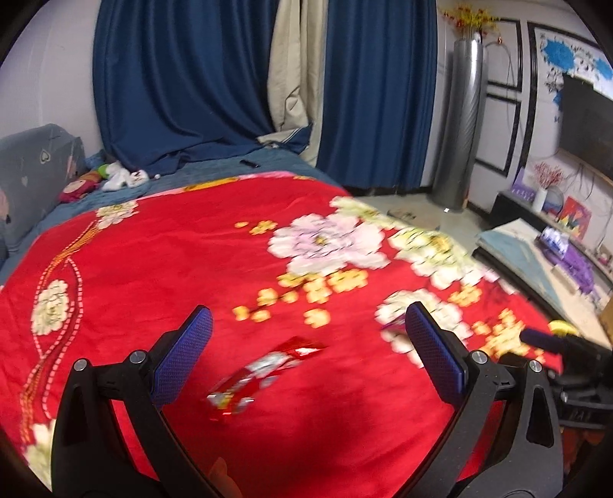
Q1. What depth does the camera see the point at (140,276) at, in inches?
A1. Depth: 9.5 in.

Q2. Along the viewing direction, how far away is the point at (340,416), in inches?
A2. It's roughly 5.6 in from the lens.

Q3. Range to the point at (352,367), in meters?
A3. It's about 0.182 m away.

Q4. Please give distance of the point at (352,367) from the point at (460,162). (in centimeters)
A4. I'd say 232.2 cm.

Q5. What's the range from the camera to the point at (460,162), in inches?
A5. Looks like 70.6 in.

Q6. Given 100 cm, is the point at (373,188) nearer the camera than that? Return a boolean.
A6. False

